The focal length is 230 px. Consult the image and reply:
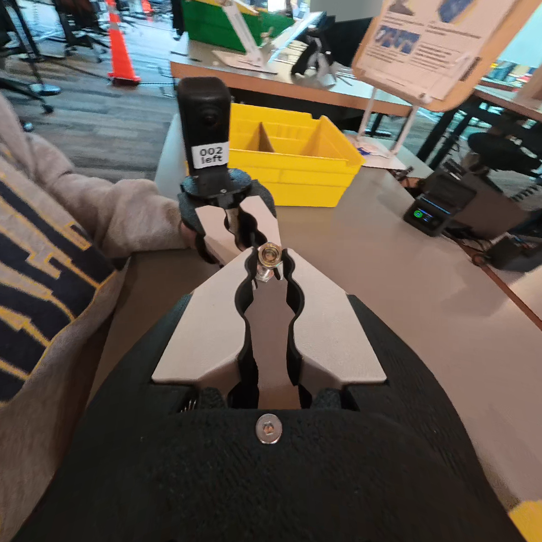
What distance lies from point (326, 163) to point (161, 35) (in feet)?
21.609

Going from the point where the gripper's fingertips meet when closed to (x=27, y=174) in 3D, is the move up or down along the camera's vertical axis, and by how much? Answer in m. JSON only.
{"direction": "up", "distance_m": 0.087}

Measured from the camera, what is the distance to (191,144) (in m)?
0.222

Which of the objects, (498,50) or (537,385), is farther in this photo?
(498,50)

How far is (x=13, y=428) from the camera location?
0.498 feet

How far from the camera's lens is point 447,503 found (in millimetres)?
40

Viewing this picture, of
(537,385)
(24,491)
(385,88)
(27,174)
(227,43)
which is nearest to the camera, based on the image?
(24,491)

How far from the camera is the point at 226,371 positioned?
0.223ft

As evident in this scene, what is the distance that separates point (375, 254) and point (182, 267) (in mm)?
311

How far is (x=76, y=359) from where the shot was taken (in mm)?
211

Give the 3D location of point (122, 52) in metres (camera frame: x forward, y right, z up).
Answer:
(2.545, -1.666, 2.450)

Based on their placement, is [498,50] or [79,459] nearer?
[79,459]

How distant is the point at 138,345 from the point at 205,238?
0.438 feet

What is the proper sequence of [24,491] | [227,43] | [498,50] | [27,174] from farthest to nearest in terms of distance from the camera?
[227,43] → [498,50] → [27,174] → [24,491]

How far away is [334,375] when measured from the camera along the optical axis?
0.065 metres

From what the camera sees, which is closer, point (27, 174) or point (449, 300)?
point (27, 174)

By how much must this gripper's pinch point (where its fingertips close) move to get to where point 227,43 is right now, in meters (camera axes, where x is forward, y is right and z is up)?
(0.719, -0.165, 0.857)

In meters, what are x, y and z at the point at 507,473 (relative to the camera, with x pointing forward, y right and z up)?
(0.214, 0.222, -0.190)

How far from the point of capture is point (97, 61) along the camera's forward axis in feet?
10.167

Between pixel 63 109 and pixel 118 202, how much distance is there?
2756mm

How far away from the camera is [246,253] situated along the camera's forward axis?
12.6 cm

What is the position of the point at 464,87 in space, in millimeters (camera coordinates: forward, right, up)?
(480, 409, 388)

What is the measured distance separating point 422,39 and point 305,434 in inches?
31.98

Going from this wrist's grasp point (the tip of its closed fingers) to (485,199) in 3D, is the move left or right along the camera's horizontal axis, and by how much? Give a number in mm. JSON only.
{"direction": "right", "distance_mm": 479}

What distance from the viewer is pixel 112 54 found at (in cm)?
254.2

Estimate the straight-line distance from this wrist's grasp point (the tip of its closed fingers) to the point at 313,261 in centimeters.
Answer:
21.2

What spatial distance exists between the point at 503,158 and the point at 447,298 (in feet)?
7.909
